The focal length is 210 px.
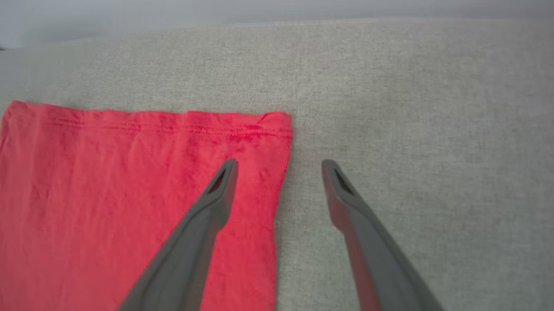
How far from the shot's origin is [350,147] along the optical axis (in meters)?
0.16

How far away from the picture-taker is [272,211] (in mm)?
161

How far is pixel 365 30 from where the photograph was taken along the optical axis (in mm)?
183

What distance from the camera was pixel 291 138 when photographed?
17.0cm

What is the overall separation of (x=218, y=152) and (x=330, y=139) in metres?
0.09

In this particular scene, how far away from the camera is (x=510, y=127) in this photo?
147 millimetres

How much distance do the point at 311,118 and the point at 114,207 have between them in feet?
0.61

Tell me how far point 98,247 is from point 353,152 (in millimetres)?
225

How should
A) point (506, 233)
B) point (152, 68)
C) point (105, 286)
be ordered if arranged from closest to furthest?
point (506, 233) < point (105, 286) < point (152, 68)

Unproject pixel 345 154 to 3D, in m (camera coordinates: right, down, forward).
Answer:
(0.053, 0.001, 0.161)

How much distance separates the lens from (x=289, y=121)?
0.17 meters

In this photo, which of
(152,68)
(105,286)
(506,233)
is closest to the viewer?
(506,233)

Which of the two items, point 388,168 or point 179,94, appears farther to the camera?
point 179,94

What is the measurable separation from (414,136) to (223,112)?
0.15m

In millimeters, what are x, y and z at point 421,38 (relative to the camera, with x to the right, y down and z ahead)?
(122, -97, 174)

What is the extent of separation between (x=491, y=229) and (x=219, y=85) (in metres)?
0.23

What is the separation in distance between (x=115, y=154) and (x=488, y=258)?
30.5 cm

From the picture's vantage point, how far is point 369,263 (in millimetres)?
63

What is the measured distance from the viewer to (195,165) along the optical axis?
17.6 centimetres

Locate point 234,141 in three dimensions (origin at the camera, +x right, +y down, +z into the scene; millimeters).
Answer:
(-35, -10, 177)

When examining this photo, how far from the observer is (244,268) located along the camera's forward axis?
0.16 m

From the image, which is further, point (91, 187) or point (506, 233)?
point (91, 187)

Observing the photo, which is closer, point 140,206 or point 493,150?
point 493,150
